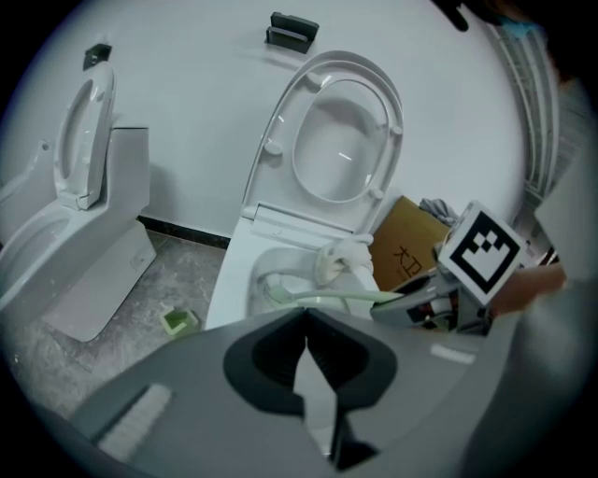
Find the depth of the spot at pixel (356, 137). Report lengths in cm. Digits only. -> 34.5
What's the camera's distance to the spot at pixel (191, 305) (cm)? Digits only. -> 46.1
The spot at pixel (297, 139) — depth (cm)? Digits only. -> 31.6
